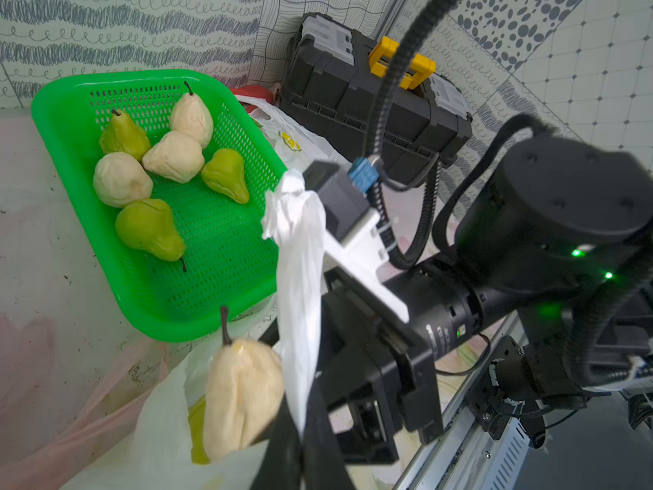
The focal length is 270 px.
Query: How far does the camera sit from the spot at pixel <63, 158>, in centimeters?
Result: 28.4
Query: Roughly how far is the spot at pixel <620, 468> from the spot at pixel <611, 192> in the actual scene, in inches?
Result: 28.6
